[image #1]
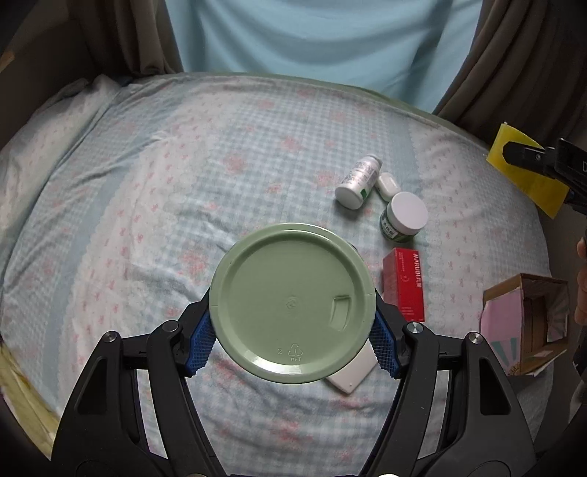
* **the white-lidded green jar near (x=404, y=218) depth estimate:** 312 millimeters
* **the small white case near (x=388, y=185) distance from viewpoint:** 382 millimeters
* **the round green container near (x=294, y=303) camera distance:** 85 millimeters
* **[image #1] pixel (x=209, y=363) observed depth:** 235 millimeters
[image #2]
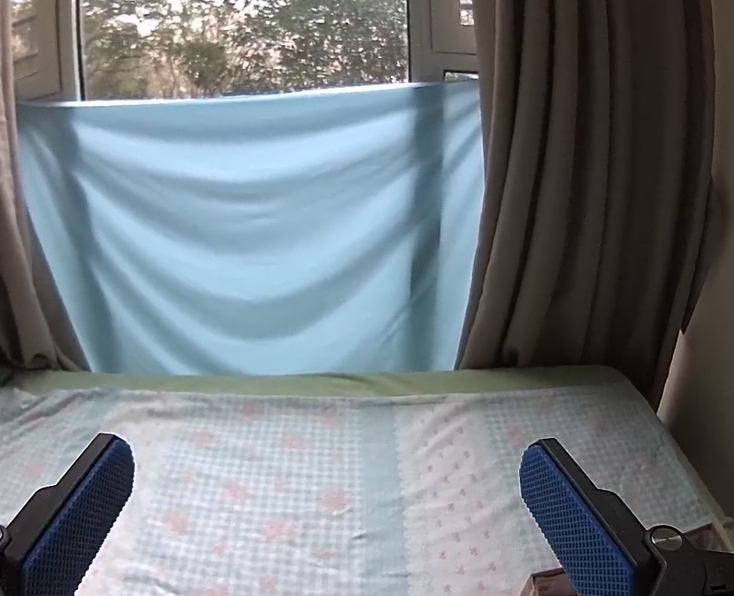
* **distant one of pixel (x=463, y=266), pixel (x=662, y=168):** pixel (x=463, y=266)
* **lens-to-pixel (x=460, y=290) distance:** 1185 millimeters
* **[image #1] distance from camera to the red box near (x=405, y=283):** 259 millimeters
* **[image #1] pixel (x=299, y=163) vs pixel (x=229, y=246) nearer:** pixel (x=229, y=246)
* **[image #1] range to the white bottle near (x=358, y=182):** 345 millimeters
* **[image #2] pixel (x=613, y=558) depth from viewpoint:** 69 millimeters
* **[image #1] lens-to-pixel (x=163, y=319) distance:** 255 millimeters
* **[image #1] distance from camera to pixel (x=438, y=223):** 374 millimeters
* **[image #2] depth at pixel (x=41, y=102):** 926 millimeters
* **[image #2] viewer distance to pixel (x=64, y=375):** 988 millimeters
